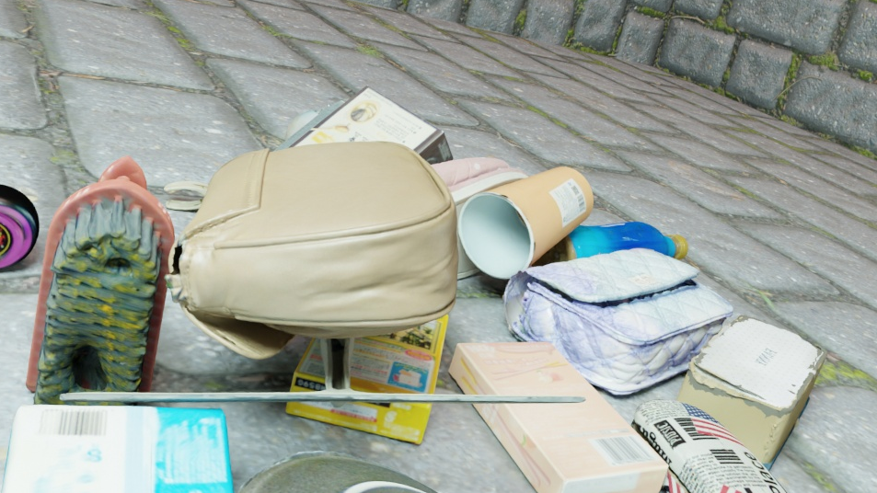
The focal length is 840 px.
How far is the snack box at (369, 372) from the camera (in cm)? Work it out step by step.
Edges: (301, 357), (435, 387)
Real span: about 9.5 cm
Span in the image = sqrt((435 - 301)^2 + (387 - 357)^2) = 137 px
Distance = focal length * real span / span in the image = 840 * 9.5 / 137 = 58.2 cm
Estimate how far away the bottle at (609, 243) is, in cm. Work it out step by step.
Edges: (541, 257), (688, 251)
Real span: about 15.6 cm
Span in the image = sqrt((688 - 541)^2 + (257 - 251)^2) = 147 px
Distance = focal length * real span / span in the image = 840 * 15.6 / 147 = 89.1 cm
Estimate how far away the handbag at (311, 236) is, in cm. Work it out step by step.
Edges: (174, 249), (457, 249)
Real span: about 16.4 cm
Span in the image = 457 - 174 = 283 px
Distance = focal length * real span / span in the image = 840 * 16.4 / 283 = 48.7 cm
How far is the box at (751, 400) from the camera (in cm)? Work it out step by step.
Edges: (794, 332), (733, 435)
Real span: about 9.6 cm
Span in the image = sqrt((794 - 733)^2 + (435 - 332)^2) = 120 px
Distance = focal length * real span / span in the image = 840 * 9.6 / 120 = 67.2 cm
